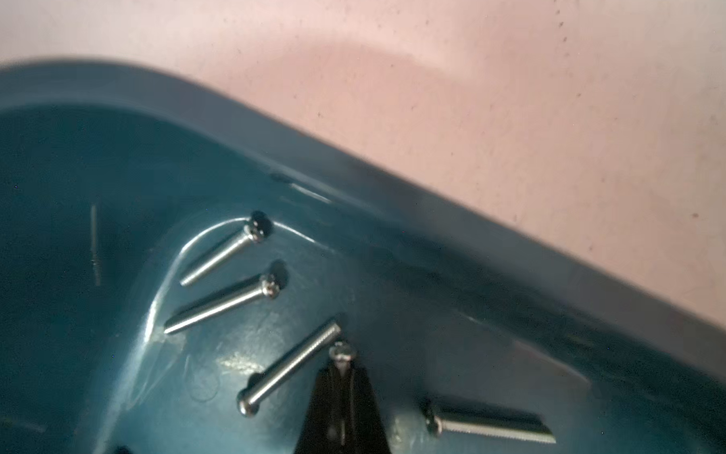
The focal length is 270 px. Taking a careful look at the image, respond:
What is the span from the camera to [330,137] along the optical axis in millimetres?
97

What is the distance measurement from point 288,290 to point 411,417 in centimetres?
6.2

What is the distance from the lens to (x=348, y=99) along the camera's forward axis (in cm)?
9.7

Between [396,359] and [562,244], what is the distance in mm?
71

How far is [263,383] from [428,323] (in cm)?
6.3

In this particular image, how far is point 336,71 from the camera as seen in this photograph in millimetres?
97

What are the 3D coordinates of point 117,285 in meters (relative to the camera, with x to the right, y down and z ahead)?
(-0.082, 0.018, 0.086)

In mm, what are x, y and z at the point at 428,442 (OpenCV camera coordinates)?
(23, 73, 99)

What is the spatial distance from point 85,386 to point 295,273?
0.081 m

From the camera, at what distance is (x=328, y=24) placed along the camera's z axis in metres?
0.097

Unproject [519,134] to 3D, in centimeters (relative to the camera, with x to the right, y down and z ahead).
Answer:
(5.5, -3.1, 10.0)

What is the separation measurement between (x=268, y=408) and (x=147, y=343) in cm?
5.0

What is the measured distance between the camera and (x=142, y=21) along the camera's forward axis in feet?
0.308

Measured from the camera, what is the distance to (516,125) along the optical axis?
100mm

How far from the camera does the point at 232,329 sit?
0.095 m

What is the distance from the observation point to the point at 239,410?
0.314ft

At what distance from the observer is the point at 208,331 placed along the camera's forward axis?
95 mm

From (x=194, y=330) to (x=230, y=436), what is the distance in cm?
3.9
